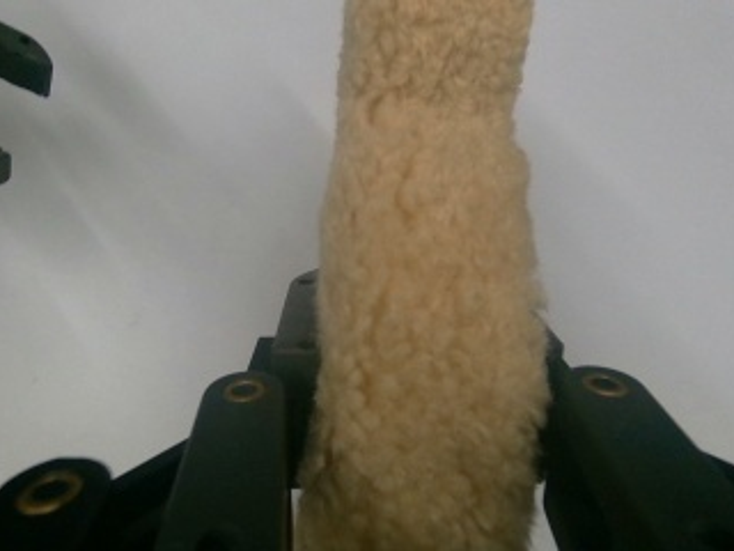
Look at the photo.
**Question:** Find the woolly strip. Give the pixel, then the depth in millimeters.
**Answer:** (x=427, y=285), 75 millimeters

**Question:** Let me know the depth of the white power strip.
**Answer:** I don't see a white power strip.

